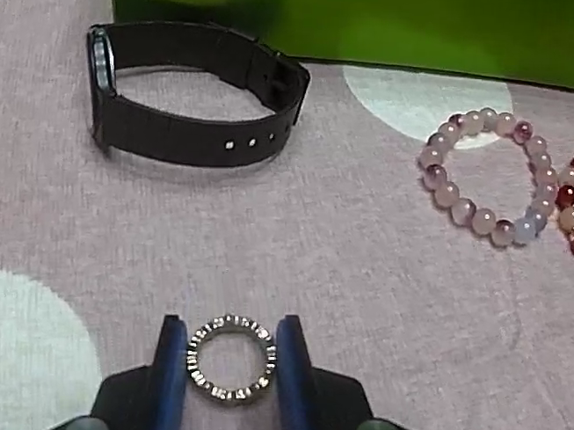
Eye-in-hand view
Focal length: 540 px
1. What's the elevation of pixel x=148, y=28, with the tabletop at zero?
About 0.7 inches.
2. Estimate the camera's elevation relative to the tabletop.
About 5.0 inches.
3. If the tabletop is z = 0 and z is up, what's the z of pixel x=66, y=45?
About 0.0 inches.
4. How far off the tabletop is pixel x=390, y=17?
About 1.0 inches.
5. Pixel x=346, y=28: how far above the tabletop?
About 0.7 inches.
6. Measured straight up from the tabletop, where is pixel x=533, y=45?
About 0.9 inches.
